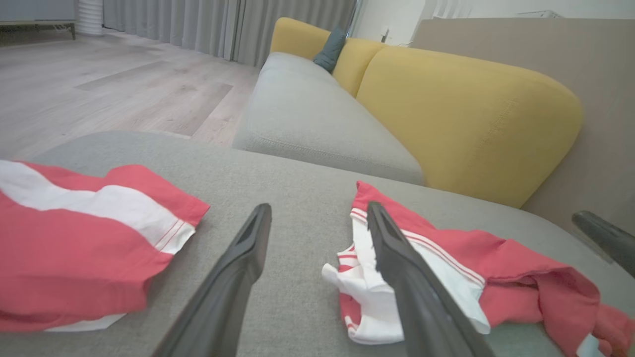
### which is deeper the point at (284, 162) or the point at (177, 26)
The point at (177, 26), I'd say.

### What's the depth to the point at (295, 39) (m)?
The depth is 2.48 m.

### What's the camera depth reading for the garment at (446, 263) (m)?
Close to 0.26 m.

